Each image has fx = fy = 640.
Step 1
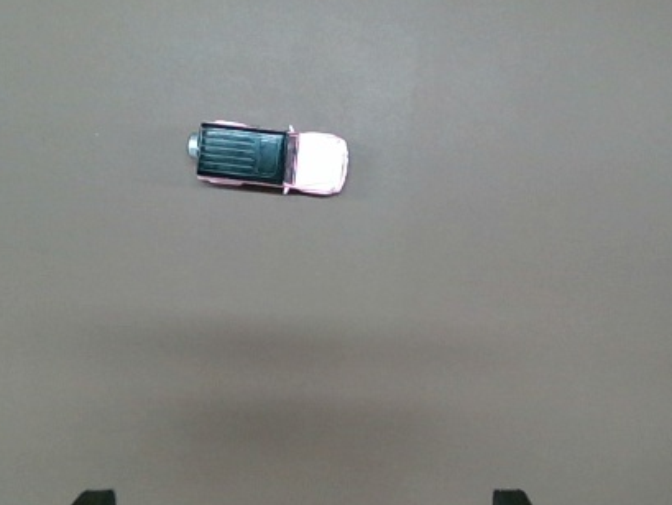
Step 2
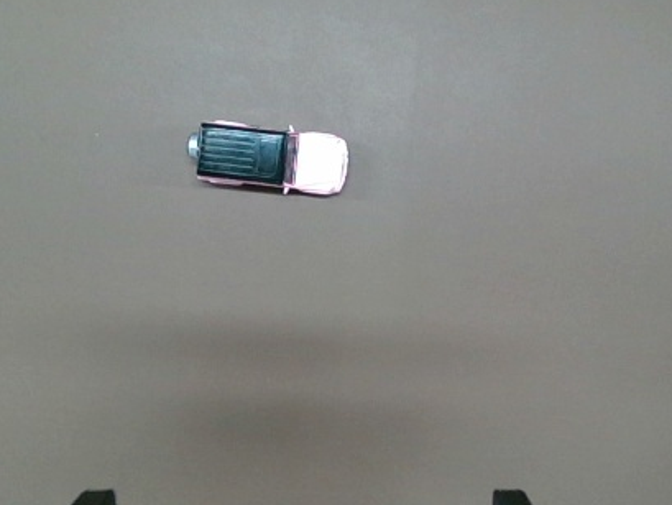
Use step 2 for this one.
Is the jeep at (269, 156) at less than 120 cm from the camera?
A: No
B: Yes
B
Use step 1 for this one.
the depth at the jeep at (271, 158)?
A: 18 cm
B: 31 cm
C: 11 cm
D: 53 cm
D
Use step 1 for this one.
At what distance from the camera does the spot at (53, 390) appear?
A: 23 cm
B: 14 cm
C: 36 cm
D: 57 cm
D
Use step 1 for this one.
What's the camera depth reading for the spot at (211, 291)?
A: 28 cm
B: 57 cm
B
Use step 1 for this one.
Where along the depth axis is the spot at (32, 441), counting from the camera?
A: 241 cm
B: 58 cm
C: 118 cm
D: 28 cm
B
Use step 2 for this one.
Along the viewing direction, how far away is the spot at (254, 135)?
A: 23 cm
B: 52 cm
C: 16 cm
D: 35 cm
B
